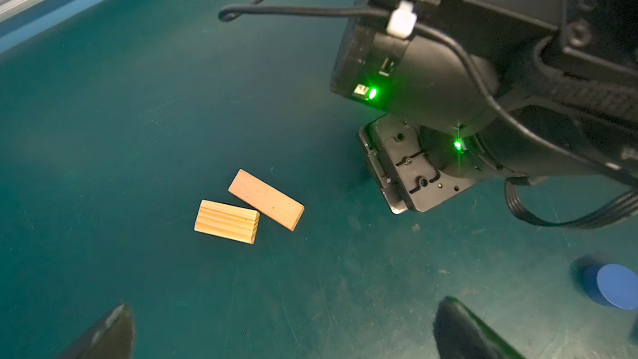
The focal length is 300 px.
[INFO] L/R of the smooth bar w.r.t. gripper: left
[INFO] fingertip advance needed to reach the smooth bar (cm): 18.2
